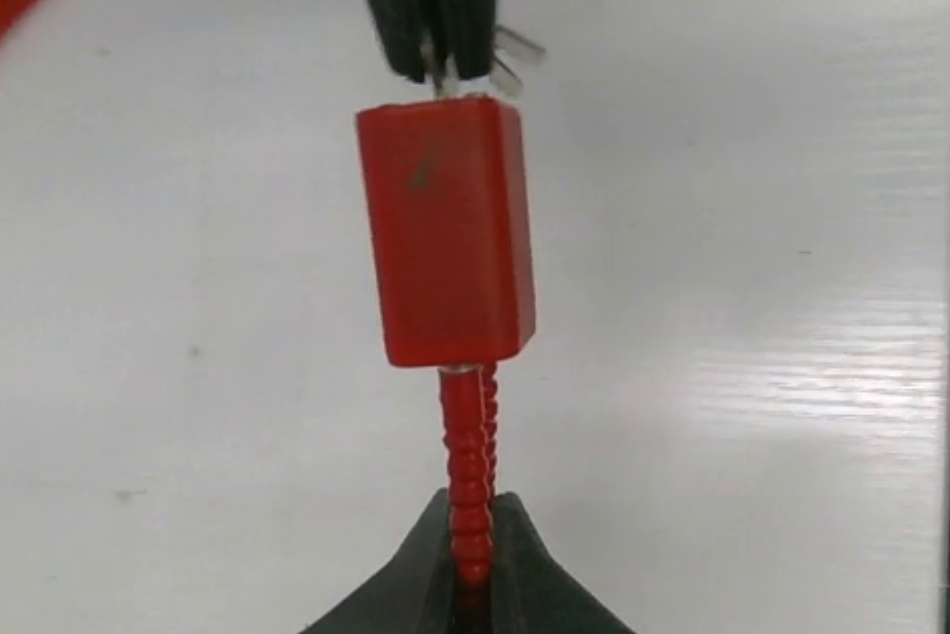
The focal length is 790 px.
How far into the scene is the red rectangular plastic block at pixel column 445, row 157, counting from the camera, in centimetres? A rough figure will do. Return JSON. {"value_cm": 9}
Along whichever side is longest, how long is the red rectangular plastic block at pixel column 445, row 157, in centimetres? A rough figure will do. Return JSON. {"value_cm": 3}
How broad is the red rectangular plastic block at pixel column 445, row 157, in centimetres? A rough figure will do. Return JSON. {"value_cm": 2}
